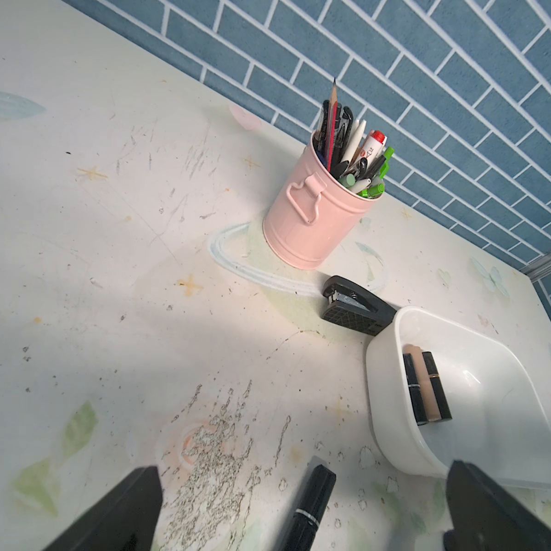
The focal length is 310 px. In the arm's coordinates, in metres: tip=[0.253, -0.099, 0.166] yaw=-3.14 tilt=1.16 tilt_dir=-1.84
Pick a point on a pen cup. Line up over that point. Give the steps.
Pen cup: at (314, 213)
Going straight down, the gripper lands at: (177, 501)
Gap right in the image: about 0.064 m
Gap up in the image: about 0.230 m
Image right, in the arm's axes = (cos(yaw), sin(yaw)) = (cos(-3.14), sin(-3.14)) = (-1.000, -0.002)
Image up, in the arm's axes = (-sin(yaw), cos(yaw)) = (0.002, -1.000)
Move = gap right * image right + gap up * image up = 0.064 * (-1.000, -0.002) + 0.230 * (0.002, -1.000) = (-0.064, -0.230) m
New position = tip + move = (0.253, -0.099) + (-0.064, -0.230) = (0.189, -0.329) m
Length of the move = sqrt((-0.064)^2 + (-0.230)^2) = 0.239 m
Lined up to begin with (within 0.02 m)? 0.239 >= 0.02, so no
